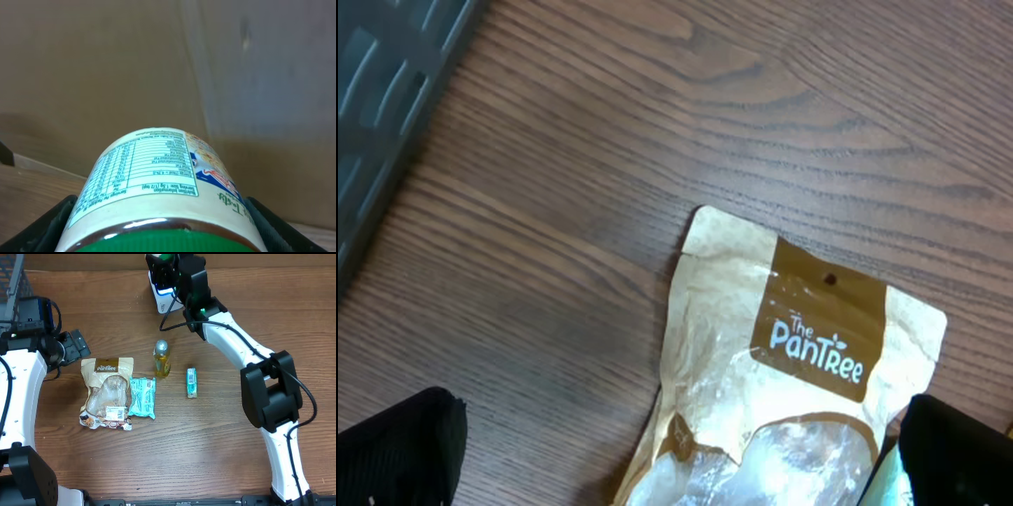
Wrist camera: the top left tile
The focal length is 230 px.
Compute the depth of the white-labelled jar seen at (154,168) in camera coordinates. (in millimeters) about 73 millimeters
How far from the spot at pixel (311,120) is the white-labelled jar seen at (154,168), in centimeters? about 16.6 centimeters
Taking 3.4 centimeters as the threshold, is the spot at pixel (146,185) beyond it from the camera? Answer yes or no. yes
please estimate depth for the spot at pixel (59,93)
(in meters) about 0.329 meters
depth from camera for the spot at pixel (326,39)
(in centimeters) about 14.6 centimeters
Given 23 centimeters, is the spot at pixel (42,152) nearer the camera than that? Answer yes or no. no
